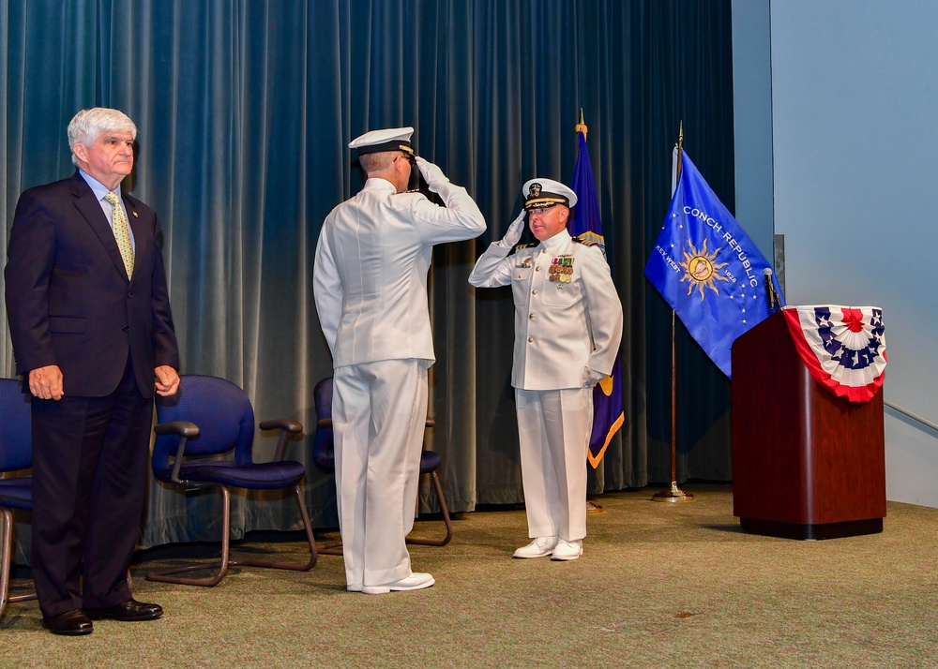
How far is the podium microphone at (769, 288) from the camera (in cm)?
585.5
